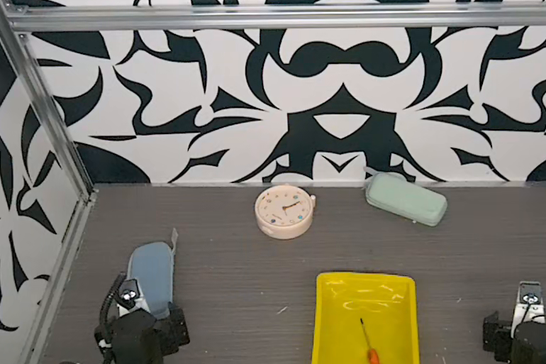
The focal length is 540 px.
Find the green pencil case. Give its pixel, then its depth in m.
(425, 205), 1.167 m
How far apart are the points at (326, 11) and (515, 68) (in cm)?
39.5
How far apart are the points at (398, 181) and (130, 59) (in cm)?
61.9
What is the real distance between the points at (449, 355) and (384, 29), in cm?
61.2
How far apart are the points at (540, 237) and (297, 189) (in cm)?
55.0
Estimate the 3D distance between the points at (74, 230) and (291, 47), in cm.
64.0
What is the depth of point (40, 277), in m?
1.101
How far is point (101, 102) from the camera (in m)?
1.109
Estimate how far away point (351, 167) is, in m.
1.247
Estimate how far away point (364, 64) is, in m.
1.060
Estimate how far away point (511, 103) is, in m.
1.125
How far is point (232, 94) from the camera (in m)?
1.106
